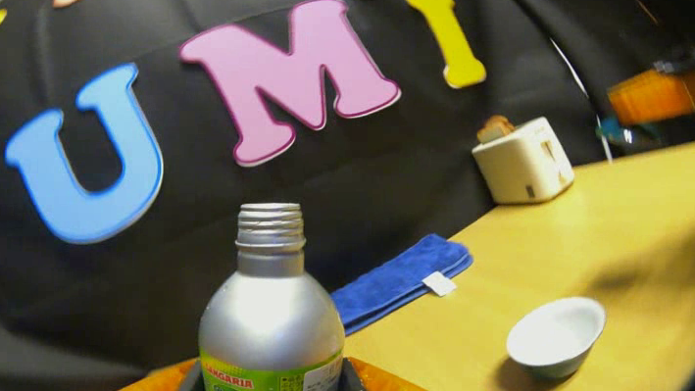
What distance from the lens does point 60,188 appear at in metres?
0.379

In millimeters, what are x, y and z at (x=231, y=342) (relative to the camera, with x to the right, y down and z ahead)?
(-38, 59, 93)

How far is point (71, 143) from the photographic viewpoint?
38.8 cm

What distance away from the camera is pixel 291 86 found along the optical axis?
0.522 metres

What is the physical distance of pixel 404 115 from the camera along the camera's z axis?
0.605 meters

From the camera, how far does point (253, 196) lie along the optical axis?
1.668 ft

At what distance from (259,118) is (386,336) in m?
0.430

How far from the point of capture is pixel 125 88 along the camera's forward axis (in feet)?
1.389

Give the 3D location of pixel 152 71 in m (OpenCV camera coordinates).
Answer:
(-0.330, -0.266, 0.441)

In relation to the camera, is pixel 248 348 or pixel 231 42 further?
pixel 231 42

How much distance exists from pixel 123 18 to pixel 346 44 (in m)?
0.460

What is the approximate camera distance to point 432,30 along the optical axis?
0.623 metres

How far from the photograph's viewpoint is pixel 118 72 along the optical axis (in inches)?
16.43

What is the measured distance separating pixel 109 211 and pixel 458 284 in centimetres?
57.7

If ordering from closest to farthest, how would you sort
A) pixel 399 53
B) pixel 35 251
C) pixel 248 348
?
pixel 248 348 < pixel 35 251 < pixel 399 53

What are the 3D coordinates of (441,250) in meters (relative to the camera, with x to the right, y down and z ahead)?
(0.180, 0.111, 0.562)

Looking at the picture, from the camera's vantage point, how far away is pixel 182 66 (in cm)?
46.0

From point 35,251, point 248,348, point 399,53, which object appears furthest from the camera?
point 399,53

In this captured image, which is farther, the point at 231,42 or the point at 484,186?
the point at 484,186

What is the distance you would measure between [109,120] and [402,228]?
595 mm

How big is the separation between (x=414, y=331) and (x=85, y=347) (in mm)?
608

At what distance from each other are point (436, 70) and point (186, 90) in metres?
0.516

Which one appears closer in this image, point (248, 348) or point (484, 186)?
point (248, 348)
